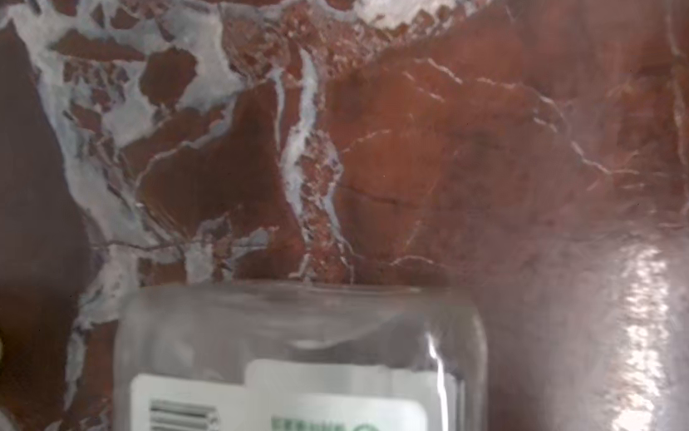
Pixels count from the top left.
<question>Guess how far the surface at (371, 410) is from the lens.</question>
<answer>8.6 cm.</answer>
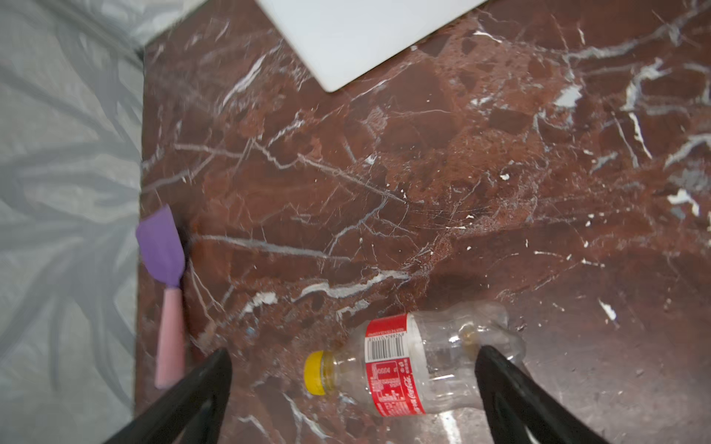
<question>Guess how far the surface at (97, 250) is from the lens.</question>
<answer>38.8 cm.</answer>
